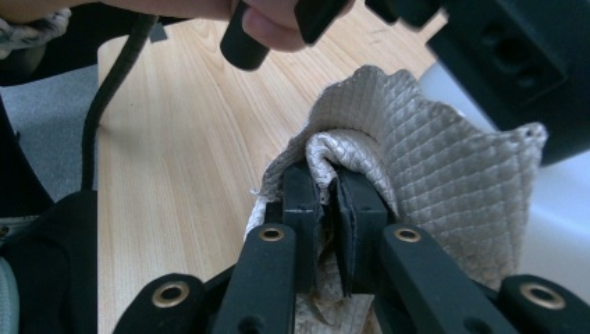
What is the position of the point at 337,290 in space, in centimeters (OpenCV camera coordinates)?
(1.4, 3.9, 9.6)

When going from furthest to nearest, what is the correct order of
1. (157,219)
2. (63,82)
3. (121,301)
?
(63,82), (157,219), (121,301)

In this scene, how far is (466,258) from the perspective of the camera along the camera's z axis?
3.01 inches

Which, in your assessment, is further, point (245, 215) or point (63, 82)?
point (63, 82)

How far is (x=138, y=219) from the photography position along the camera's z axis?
8.25 inches

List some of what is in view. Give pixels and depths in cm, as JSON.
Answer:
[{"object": "beige quilted cloth", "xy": [430, 152], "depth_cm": 7.7}]

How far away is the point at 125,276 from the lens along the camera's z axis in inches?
7.23

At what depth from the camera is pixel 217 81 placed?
1.016 ft

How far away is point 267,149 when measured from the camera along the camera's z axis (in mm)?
244

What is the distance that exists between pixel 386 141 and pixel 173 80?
287 millimetres

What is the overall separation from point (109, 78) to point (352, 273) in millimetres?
230

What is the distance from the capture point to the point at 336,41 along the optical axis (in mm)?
344

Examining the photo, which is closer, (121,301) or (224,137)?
(121,301)

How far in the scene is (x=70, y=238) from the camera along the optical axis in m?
0.26

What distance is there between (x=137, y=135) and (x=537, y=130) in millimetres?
278

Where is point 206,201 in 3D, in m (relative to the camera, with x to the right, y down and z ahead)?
(-0.062, 0.024, 0.216)

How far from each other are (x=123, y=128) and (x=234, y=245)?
0.17m

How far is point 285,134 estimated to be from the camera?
254 millimetres
